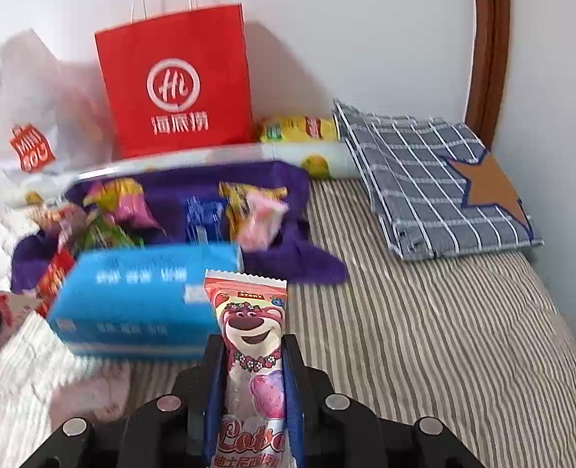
> Answer this for the image: pixel x=282, y=207 closer to the camera than pixel x=150, y=431? Write 1 for yes and 0 for no.
0
> I need to know which is nearer the camera, pixel x=336, y=422 or pixel x=491, y=160.
pixel x=336, y=422
> Range to pixel x=395, y=42 in inches?
about 19.0 in
> Which object, pixel x=115, y=374 or pixel x=124, y=219, has more distance to the camera?
pixel x=124, y=219
> Checking: how far is pixel x=115, y=374 from pixel x=395, y=42 in inches?
about 25.7 in
